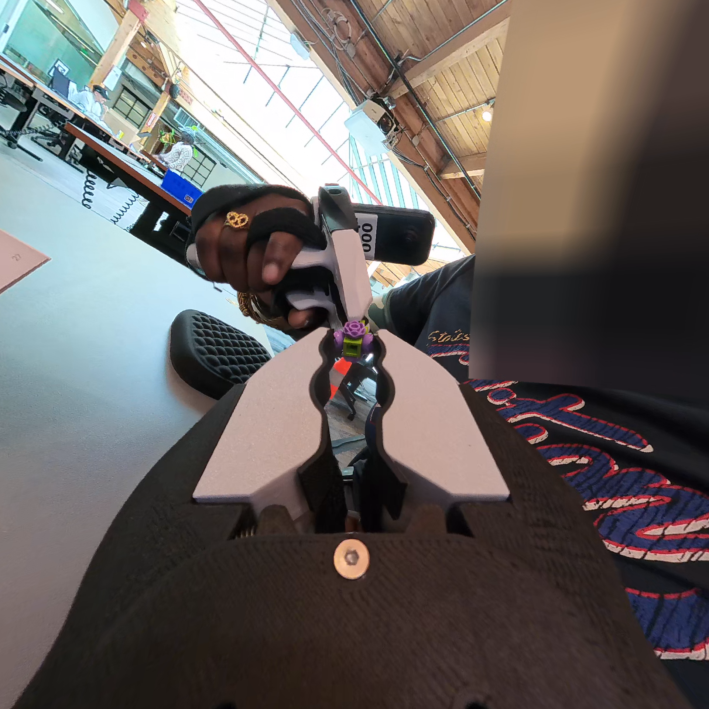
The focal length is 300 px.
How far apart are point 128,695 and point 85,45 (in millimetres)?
7615

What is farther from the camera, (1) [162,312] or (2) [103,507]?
(1) [162,312]

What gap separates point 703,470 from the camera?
167 mm

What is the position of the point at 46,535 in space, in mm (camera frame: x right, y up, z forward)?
(-116, -68, 112)

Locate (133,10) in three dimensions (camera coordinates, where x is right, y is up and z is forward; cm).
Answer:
(-331.2, 515.5, 445.8)

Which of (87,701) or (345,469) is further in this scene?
(345,469)

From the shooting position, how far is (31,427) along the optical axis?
0.143m

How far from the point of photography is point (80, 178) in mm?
3806

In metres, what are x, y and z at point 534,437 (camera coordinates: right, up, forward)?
(0.133, -0.061, 0.220)

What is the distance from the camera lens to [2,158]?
1.550ft

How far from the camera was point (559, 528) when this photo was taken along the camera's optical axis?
5.7 cm

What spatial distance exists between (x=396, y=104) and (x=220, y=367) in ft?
14.699

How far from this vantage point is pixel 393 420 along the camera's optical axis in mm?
81

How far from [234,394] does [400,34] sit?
14.496 ft

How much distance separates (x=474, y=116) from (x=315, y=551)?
14.598 feet

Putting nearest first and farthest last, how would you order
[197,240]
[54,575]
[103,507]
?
[54,575] < [103,507] < [197,240]

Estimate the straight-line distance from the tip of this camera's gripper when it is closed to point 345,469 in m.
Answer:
0.261

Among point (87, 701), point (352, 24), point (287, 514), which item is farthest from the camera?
point (352, 24)

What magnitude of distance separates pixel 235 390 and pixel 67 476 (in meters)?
0.111

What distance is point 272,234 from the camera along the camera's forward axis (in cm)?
17.0

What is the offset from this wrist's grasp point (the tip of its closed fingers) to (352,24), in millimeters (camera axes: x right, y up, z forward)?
(-17, 3509, 3028)

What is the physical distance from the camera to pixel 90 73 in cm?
457.2

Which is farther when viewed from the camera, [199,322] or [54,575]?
[199,322]

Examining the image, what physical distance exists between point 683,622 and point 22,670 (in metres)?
0.256

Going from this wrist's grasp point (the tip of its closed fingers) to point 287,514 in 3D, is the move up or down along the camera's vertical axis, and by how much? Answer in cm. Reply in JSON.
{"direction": "down", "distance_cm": 4.1}

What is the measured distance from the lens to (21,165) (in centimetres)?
292.8

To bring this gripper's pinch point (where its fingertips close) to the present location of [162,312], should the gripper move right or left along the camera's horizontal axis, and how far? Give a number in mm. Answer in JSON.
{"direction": "left", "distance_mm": 228}
